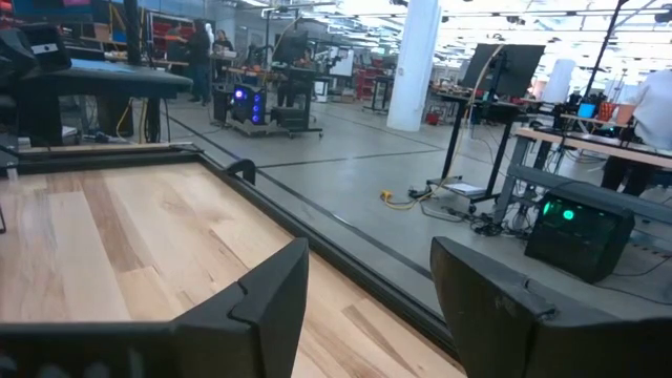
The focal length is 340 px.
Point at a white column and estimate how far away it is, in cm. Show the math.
Pixel: (421, 26)
Edge pixels: (398, 61), (431, 67)
Apparent size = √((431 − 398)² + (67 − 61)²) = 34 px
Real size ≈ 51.2 cm
Distance = focal length × real size ÷ apparent size = 340 × 51.2 ÷ 34 = 512.0 cm
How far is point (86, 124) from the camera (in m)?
3.376
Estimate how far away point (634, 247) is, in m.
3.025
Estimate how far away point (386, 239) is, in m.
2.625
